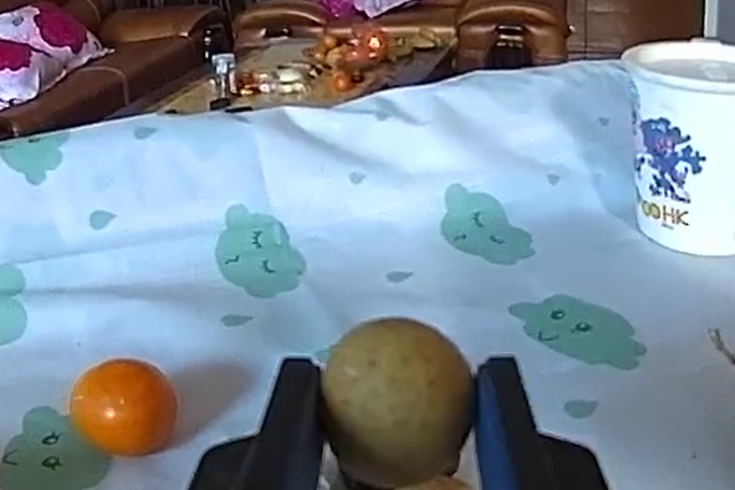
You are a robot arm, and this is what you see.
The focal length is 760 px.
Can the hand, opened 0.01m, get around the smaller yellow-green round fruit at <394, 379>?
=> No.
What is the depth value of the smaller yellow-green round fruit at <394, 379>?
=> 0.107m.
